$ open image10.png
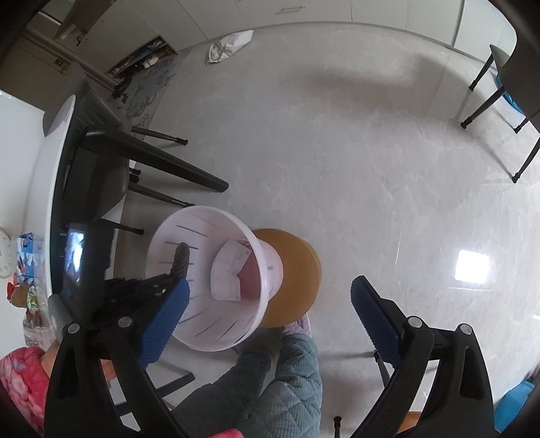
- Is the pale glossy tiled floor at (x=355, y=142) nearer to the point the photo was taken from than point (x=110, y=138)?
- nope
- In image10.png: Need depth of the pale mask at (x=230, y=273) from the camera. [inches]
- Close to 20.1 in.
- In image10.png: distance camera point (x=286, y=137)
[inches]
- About 34.7 in from the camera.
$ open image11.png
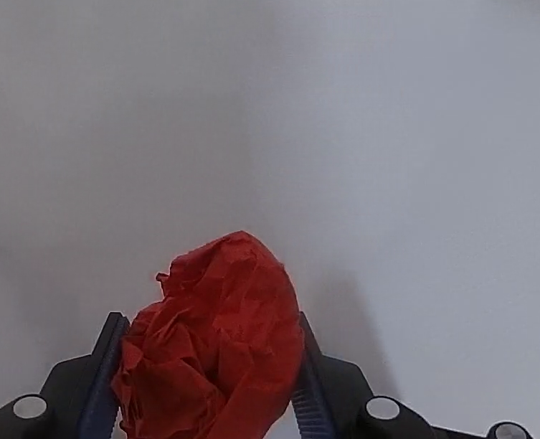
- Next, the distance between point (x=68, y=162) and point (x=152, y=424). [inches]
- The distance is about 8.5 in.
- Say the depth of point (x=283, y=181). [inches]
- Approximately 9.6 in.
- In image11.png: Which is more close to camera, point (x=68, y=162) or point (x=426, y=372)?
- Point (x=426, y=372) is nearer the lens.
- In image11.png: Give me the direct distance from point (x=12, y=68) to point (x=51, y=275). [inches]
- Around 7.6 in.
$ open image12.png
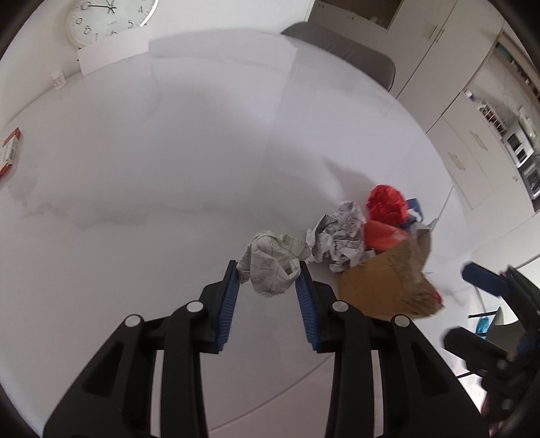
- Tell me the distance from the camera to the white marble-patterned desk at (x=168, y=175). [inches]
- It's about 9.4 in away.
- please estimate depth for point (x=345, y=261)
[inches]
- About 7.2 in.
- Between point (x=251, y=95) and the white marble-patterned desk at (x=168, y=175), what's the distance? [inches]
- I get 9.8 in.
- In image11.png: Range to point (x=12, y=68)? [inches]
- Roughly 11.9 in.
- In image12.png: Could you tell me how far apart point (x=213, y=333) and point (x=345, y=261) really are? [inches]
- Straight line: 5.9 in.
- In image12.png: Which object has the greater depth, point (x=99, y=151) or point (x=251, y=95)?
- Point (x=251, y=95) lies farther out.
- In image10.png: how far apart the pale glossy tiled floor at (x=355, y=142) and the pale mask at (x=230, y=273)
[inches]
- Roughly 27.7 in in a straight line.
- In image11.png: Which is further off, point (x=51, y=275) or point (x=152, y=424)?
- Looks like point (x=51, y=275).
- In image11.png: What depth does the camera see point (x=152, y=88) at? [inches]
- Around 10.9 in.
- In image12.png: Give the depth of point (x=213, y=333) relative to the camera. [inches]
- It's 2.7 in away.
